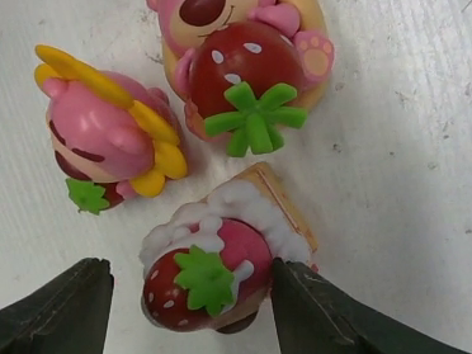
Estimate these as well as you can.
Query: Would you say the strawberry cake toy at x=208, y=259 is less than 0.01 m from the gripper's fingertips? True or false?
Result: false
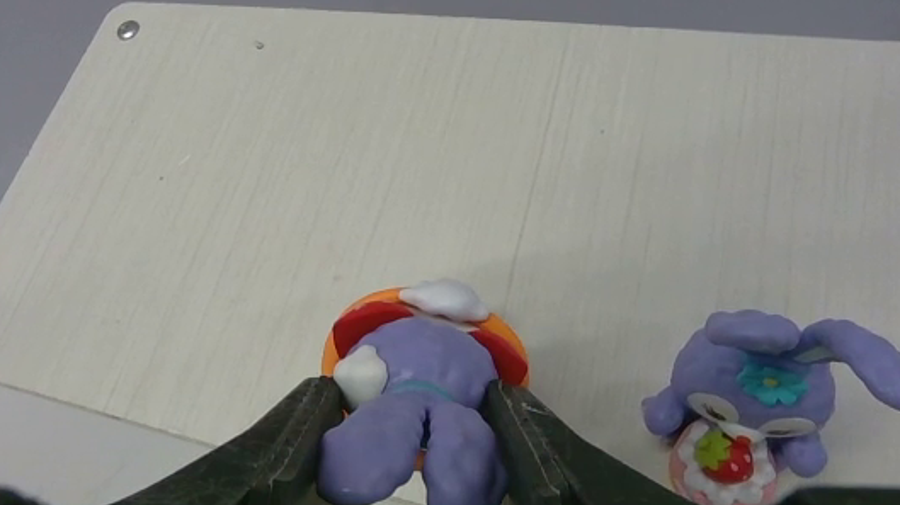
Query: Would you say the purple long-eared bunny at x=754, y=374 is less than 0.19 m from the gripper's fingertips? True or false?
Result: true
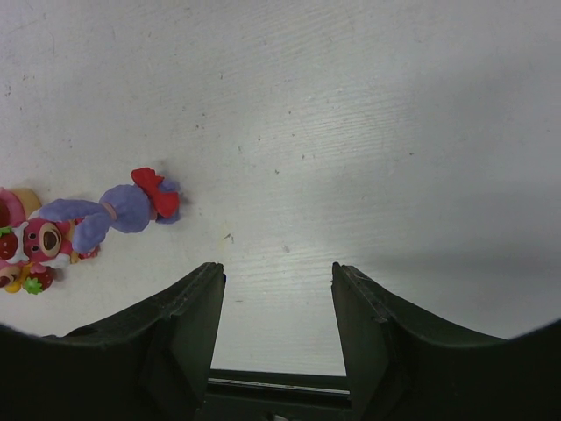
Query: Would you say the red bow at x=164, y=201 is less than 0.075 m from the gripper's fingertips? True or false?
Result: false
